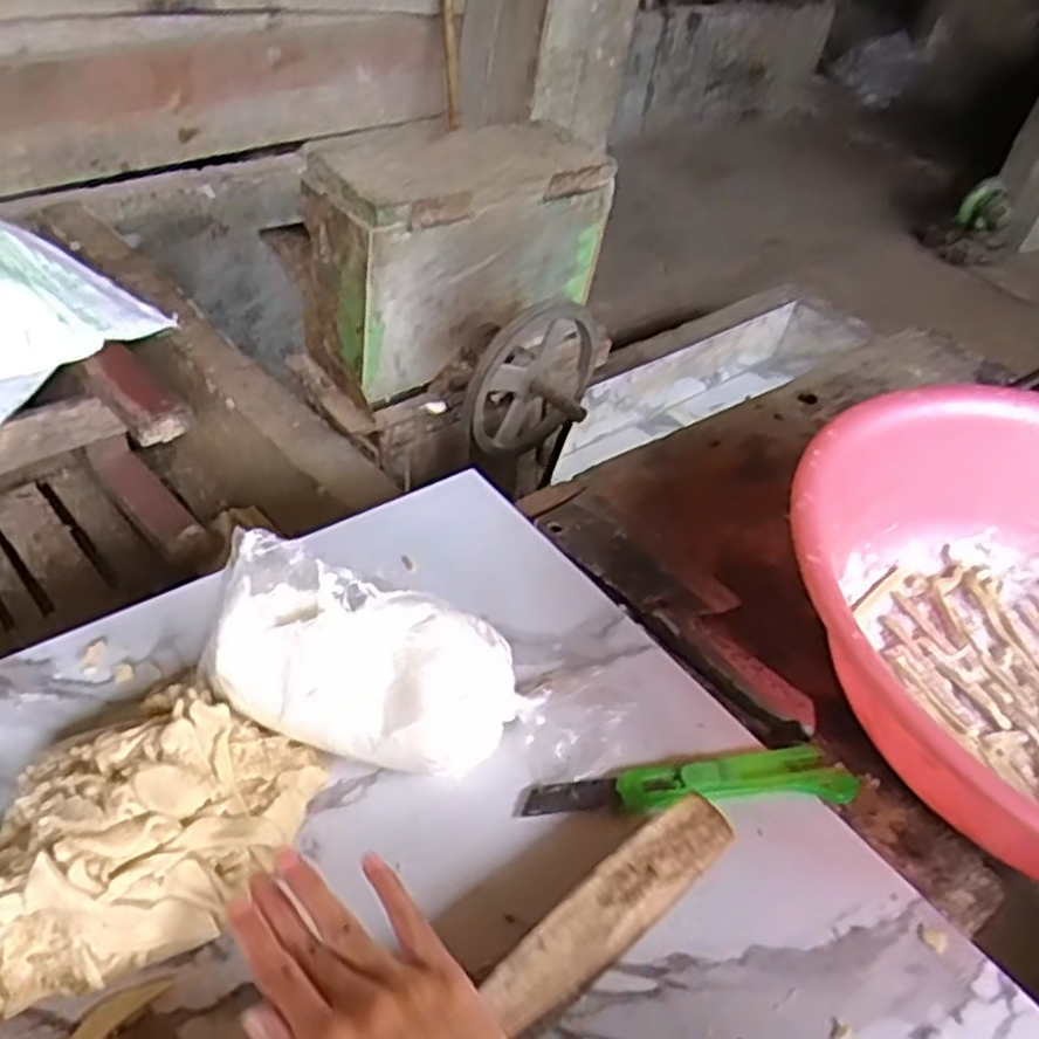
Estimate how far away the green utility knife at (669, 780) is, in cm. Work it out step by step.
Opposite edges: (527, 791), (861, 778)
Real size across the line of sight ~ 18.9 cm
Size in pixels = sqrt((861 - 527)**2 + (791 - 778)**2) = 334 px
Focal length ~ 900 px
Depth = focal length * real size / size in pixels = 900 * 18.9 / 334 = 50.9 cm
